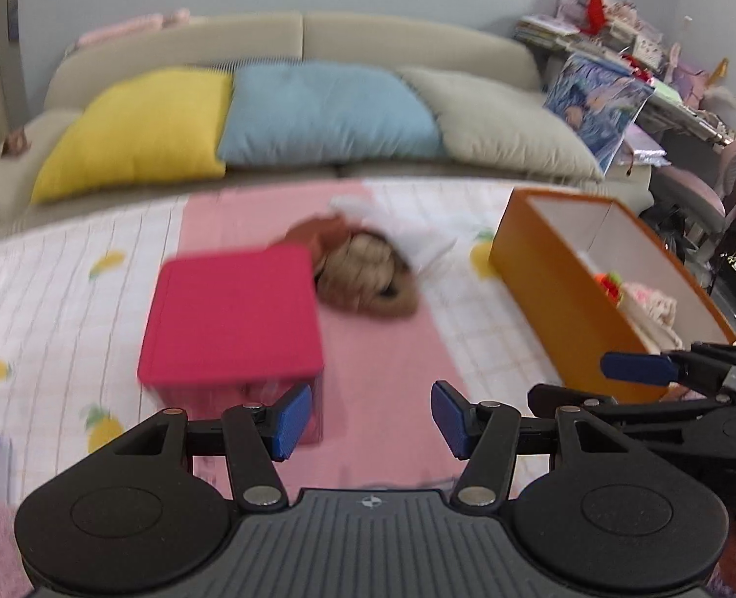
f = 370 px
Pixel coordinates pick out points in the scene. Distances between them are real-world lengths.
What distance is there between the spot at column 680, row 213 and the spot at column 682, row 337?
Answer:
~84.0 cm
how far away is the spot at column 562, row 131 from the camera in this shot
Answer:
~71.4 cm
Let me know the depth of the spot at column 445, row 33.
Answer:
~109.0 cm
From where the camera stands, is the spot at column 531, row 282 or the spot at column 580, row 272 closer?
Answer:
The spot at column 580, row 272
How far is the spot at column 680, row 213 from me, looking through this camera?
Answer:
~84.3 cm
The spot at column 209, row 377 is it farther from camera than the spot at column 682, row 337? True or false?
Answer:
False
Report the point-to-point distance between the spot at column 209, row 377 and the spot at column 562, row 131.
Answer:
~87.5 cm
